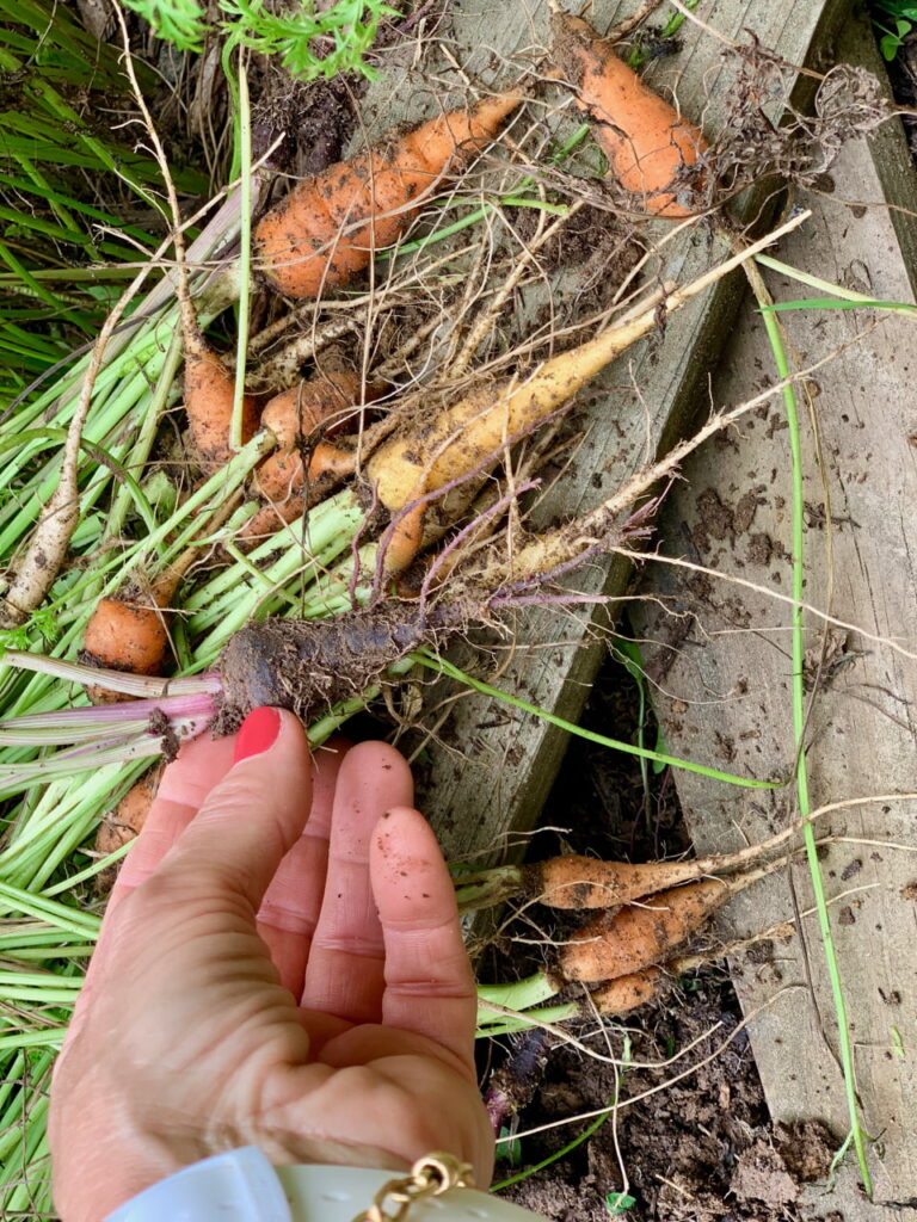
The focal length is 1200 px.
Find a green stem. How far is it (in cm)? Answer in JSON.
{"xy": [801, 724], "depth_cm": 32.4}
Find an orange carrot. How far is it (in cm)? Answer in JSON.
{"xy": [368, 199], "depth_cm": 35.0}
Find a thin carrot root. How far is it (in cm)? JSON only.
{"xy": [516, 406], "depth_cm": 32.3}
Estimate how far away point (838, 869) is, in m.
0.34
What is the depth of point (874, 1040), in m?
0.34
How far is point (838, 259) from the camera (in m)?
0.35
